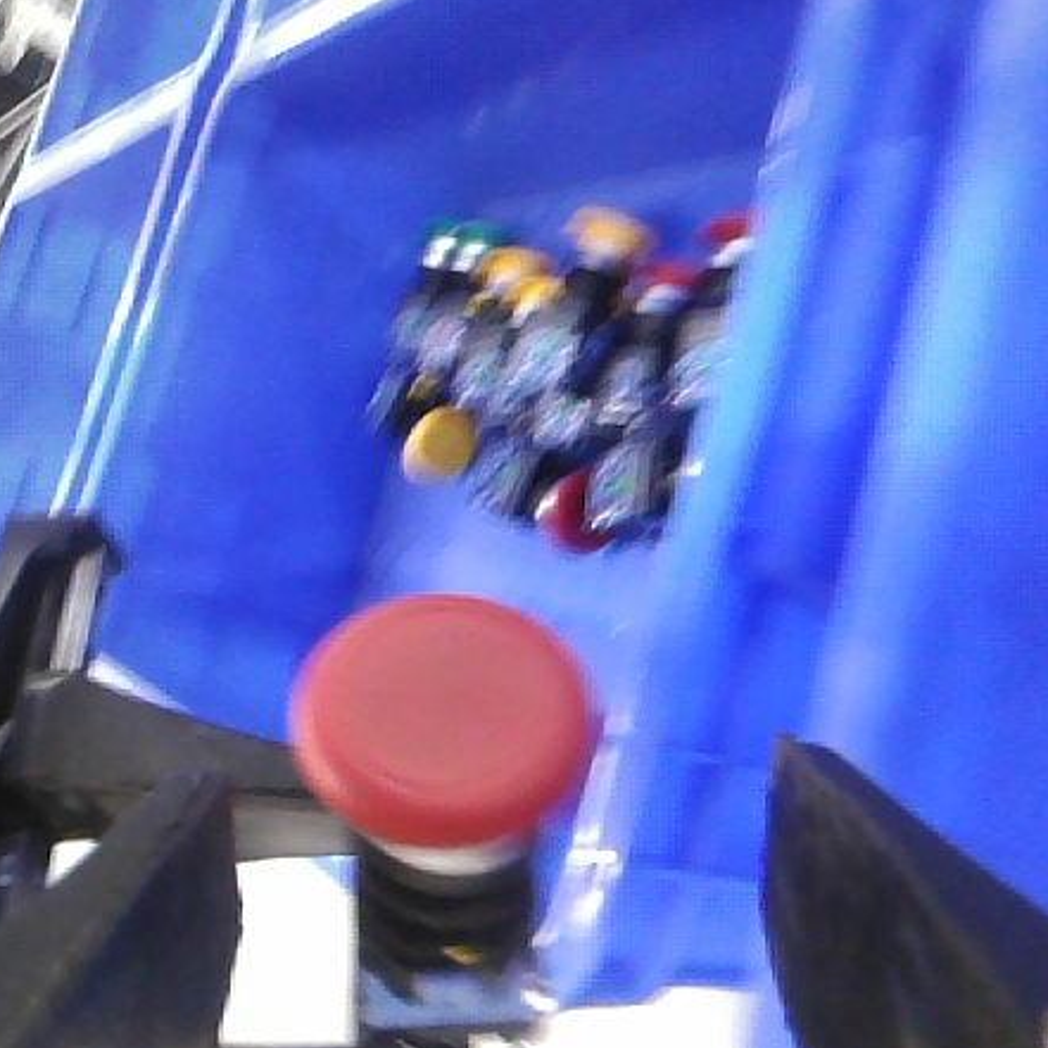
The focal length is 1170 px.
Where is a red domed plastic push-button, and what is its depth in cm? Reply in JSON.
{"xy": [443, 711], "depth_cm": 14.9}
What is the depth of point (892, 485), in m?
0.220
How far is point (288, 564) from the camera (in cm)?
64.8
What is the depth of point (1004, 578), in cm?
22.2
